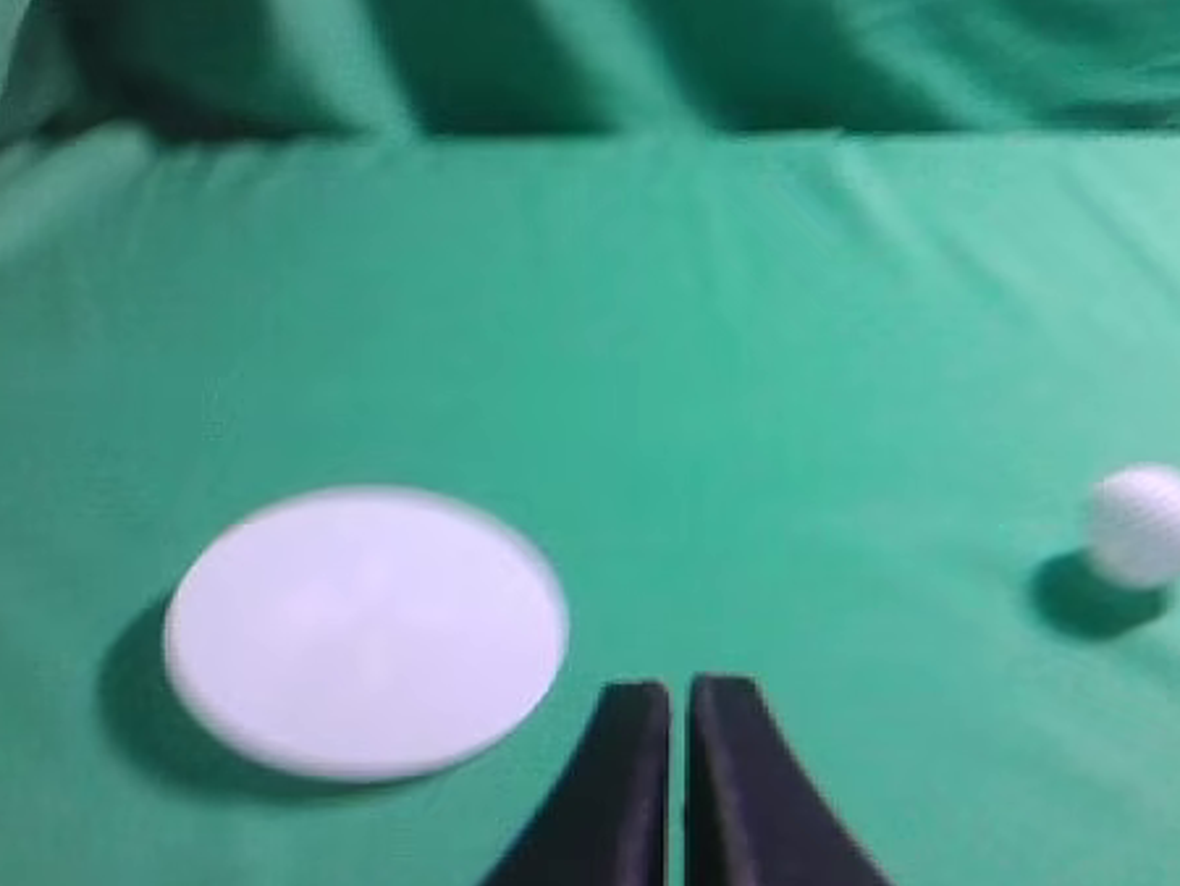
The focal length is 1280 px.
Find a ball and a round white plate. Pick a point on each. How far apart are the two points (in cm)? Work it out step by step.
Ball: pixel (1149, 509), depth ~ 36.8 cm
Round white plate: pixel (363, 633), depth ~ 34.2 cm
Offset across the image ~ 22.0 cm
Depth offset = 36.8 - 34.2 = 2.6 cm
Straight-line distance = sqrt(offset across the image**2 + depth offset**2) = sqrt(22.0**2 + 2.6**2) = 22.2 cm
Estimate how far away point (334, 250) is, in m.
0.509
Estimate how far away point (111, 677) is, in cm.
33.0
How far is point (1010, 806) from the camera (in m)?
0.317
